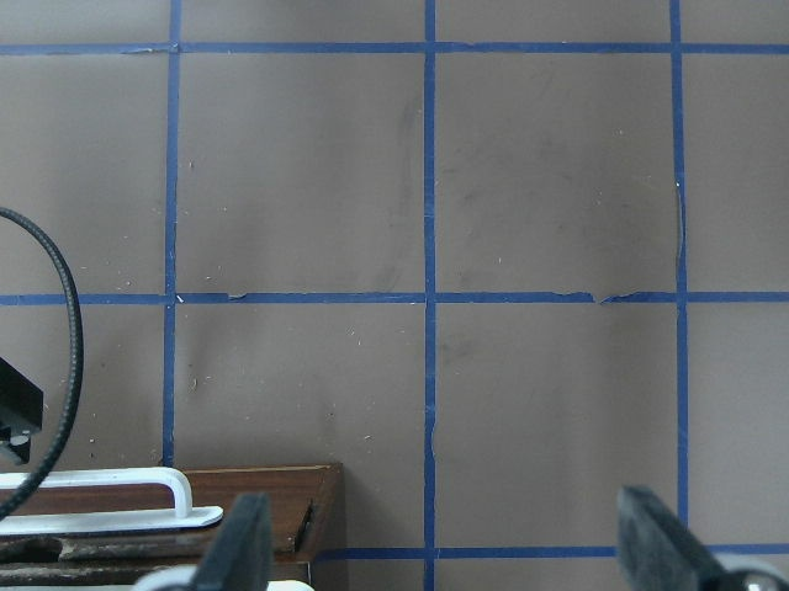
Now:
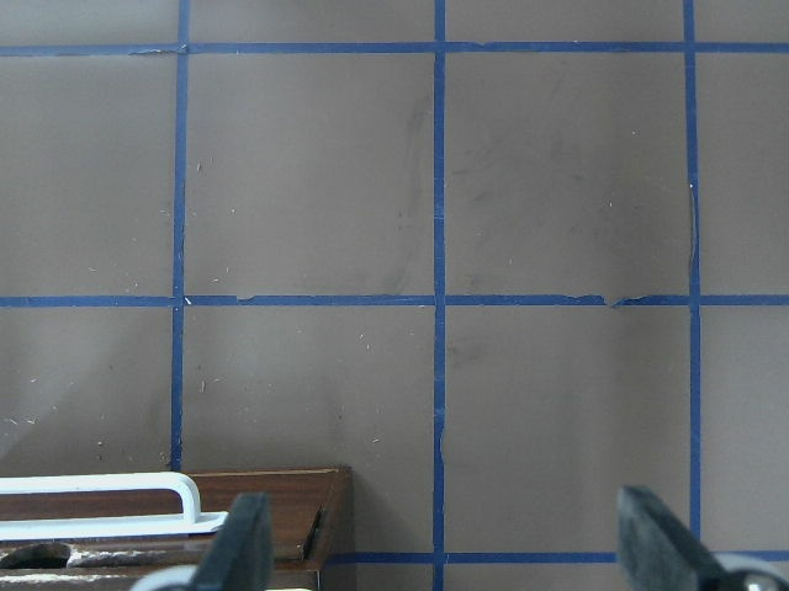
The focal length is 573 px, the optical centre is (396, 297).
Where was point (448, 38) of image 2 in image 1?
[438, 39]
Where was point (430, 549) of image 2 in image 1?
[421, 545]
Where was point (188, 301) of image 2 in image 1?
[179, 299]
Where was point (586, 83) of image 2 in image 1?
[574, 83]
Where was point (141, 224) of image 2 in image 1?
[133, 223]
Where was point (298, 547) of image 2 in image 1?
[289, 539]
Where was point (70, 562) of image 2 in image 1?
[62, 556]
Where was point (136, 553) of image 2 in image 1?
[127, 547]
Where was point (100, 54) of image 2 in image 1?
[92, 53]
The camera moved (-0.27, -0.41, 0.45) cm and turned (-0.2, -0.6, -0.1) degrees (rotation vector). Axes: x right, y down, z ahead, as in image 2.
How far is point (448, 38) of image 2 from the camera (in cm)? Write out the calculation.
In image 1: (438, 39)
Lens distortion: small
With the camera's turn undone = (438, 39) rotated by (0.2, 0.6, 0.1) degrees = (445, 36)
Disparity in x = 445 - 448 = -3 px, too small to triangulate
Depth by eye ≈ 54.0 cm
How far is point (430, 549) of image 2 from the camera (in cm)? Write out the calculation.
In image 1: (421, 545)
Lens distortion: small
With the camera's turn undone = (421, 545) rotated by (0.2, 0.6, 0.1) degrees = (427, 543)
Disparity in y = 543 - 549 = -6 px, too small to triangulate
Depth by eye ≈ 53.3 cm
